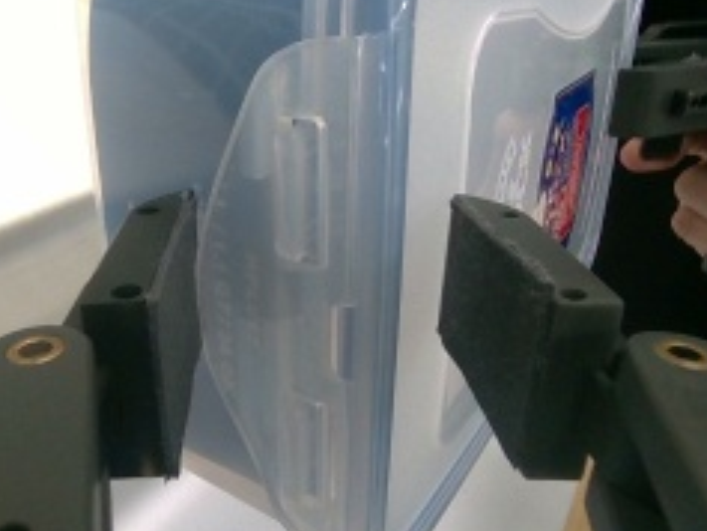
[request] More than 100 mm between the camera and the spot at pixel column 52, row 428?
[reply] No.
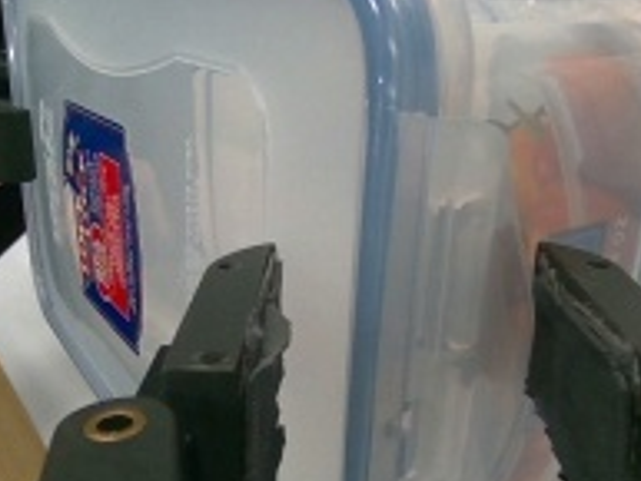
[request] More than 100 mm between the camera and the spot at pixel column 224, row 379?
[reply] No.
